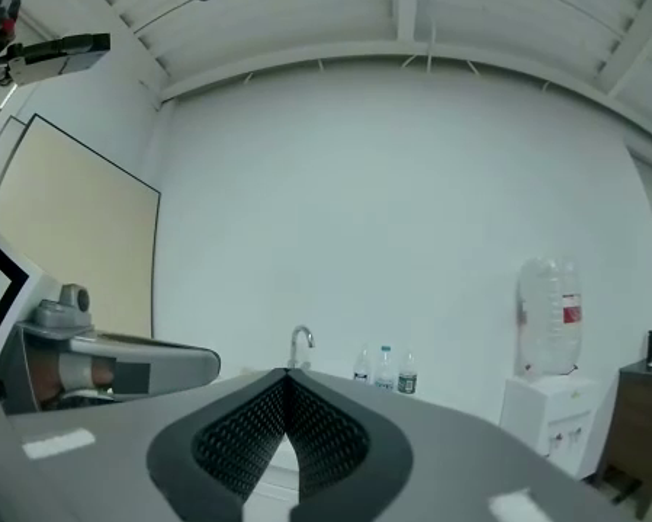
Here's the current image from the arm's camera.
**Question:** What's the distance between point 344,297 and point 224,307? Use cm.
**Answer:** Around 56.8 cm, point to point.

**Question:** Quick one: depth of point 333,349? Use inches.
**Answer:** About 34.2 in.

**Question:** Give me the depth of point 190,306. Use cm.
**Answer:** 98.2 cm or so.

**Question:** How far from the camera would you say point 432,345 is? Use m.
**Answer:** It's 0.829 m away.

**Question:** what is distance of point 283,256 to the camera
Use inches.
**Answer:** It's 38.7 in away.

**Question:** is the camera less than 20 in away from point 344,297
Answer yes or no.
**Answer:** no

